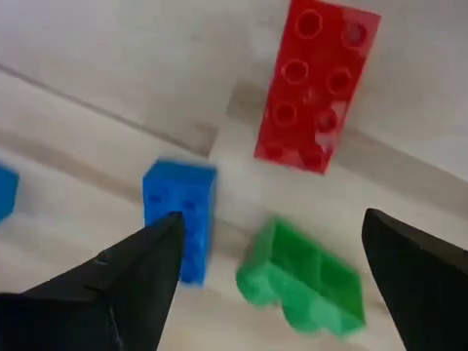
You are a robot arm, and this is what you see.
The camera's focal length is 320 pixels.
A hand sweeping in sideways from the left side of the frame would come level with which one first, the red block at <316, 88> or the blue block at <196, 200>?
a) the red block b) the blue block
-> b
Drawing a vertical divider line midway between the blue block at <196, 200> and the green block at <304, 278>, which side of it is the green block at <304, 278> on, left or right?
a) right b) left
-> a
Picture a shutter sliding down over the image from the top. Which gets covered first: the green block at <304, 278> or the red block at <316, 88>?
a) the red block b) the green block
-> a
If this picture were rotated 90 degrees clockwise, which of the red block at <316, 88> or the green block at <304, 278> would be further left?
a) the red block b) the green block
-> b
